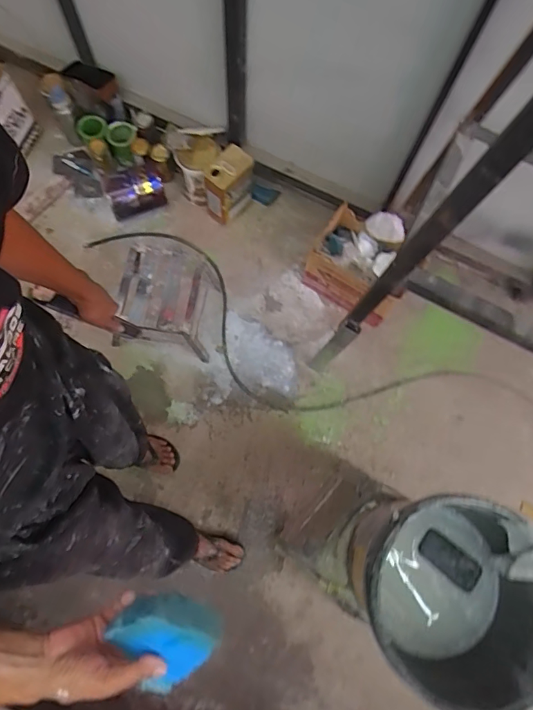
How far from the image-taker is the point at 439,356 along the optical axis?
1.514 metres

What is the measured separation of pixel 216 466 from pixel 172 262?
669mm

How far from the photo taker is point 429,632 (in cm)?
81.2

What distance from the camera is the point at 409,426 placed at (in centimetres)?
149.2

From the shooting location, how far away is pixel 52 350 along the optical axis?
0.515m

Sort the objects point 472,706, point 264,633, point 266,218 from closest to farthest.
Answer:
point 472,706 → point 264,633 → point 266,218

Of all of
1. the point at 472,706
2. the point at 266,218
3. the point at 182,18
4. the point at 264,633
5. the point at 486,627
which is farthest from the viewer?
the point at 266,218

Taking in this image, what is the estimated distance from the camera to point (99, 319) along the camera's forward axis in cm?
73.4

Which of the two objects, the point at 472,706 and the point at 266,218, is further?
the point at 266,218

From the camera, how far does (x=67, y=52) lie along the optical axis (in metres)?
1.451

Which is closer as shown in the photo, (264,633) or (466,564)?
(466,564)

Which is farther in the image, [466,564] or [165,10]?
[165,10]

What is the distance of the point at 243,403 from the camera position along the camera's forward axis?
150.5 centimetres

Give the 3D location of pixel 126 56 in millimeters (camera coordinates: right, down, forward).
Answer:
(-431, -920, 1370)

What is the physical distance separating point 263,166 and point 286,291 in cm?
44.4

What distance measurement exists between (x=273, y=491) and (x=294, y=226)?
3.015ft

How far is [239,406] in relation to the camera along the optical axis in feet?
4.924

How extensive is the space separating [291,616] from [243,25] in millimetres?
1623

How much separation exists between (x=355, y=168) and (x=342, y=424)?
83.9 centimetres

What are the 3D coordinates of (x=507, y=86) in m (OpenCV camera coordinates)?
(0.461, -0.514, 0.852)

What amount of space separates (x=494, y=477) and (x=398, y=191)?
3.258ft

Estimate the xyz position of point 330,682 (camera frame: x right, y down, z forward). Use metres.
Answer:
(0.185, 0.948, 1.288)

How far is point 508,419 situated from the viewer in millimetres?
1495
